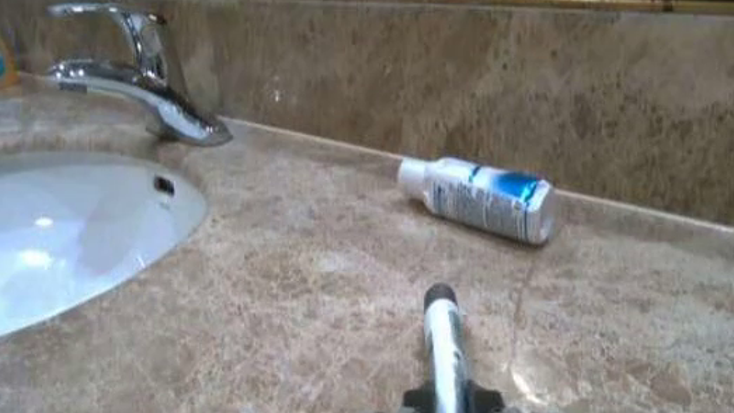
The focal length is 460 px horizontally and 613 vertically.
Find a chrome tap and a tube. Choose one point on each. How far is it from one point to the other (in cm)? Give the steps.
Chrome tap: at (132, 79), depth: about 53.2 cm
Tube: at (477, 195), depth: about 36.5 cm
Gap in the image plane: about 40.6 cm
Depth gap = 53.2 - 36.5 = 16.7 cm
Straight-line distance = sqrt(gap in the image plane^2 + depth gap^2) = sqrt(40.6^2 + 16.7^2) = 43.9 cm
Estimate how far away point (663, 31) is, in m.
0.357
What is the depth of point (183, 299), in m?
0.317
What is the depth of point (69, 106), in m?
0.728
